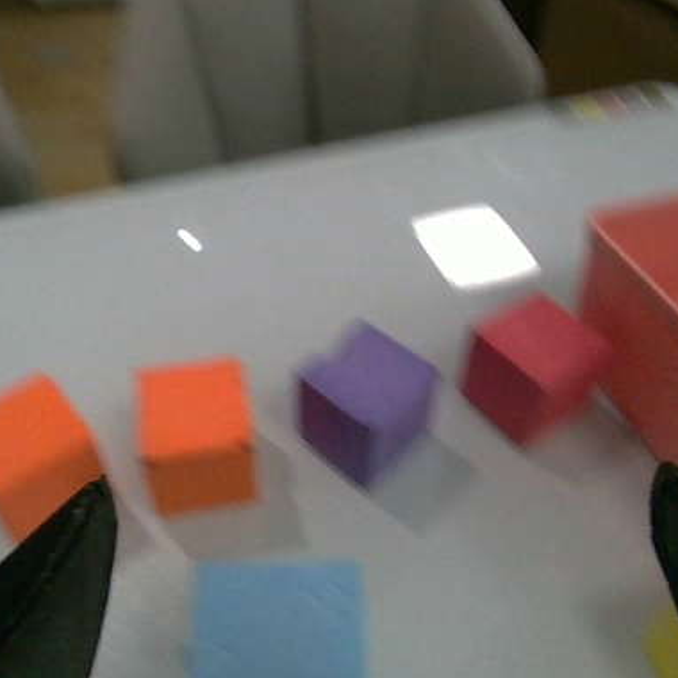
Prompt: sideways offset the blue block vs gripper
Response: The horizontal offset in the image from the tool tip to the blue block is 1.6 centimetres to the left.

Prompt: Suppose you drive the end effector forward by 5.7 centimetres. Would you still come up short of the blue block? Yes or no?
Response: yes

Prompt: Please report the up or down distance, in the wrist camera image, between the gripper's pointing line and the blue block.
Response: The end-effector-frame vertical offset from the gripper line to the blue block comes out to 18.1 centimetres down.

